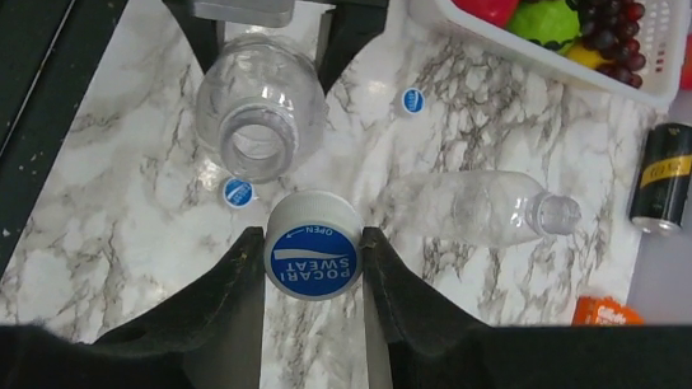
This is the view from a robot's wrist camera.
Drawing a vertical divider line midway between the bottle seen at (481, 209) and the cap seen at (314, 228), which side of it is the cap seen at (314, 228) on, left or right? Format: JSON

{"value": "left"}

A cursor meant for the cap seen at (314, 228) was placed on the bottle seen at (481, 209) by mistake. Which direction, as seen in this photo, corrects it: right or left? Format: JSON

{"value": "left"}

